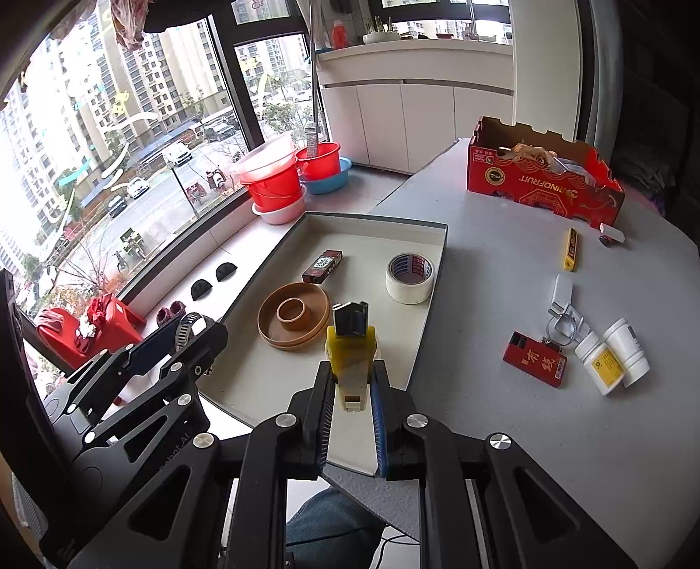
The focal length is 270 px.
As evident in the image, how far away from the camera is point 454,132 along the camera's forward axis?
3.478ft

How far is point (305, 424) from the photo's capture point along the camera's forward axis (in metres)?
0.077

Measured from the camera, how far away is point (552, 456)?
159 mm

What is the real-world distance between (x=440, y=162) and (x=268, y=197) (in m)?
0.983

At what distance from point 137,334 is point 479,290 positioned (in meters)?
1.278

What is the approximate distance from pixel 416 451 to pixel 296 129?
1881 mm

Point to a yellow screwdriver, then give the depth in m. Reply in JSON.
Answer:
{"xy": [350, 363], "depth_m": 0.105}

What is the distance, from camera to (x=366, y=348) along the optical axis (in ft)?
0.333

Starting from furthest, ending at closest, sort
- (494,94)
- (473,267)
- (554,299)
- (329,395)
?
(494,94)
(473,267)
(554,299)
(329,395)

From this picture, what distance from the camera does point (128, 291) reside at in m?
1.070

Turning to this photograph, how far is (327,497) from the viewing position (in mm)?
312

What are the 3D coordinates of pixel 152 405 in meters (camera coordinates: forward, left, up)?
(0.090, 0.092, -0.048)

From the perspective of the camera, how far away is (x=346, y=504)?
294 millimetres

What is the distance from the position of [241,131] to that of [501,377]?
1700 mm

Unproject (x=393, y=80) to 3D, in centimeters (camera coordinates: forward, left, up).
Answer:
(102.4, -20.4, 110.8)

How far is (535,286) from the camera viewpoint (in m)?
0.274

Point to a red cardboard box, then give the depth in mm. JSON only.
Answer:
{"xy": [543, 179], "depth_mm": 321}

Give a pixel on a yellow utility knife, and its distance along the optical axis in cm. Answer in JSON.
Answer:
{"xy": [571, 247], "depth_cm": 28.9}

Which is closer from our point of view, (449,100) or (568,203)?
(568,203)

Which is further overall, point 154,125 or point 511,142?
point 154,125

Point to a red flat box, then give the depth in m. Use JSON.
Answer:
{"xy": [535, 359], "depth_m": 0.212}
